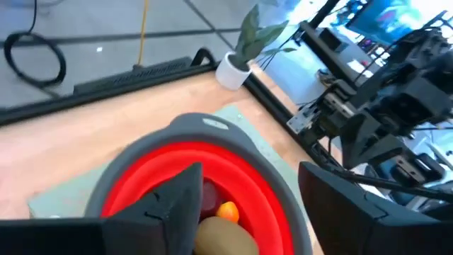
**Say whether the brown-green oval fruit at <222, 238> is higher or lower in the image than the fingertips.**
lower

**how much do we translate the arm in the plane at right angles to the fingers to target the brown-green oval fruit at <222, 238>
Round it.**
left: 1 in, then down: 4 in

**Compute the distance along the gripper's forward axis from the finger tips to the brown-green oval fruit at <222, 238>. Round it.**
3 in

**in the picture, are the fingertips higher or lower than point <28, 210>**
higher

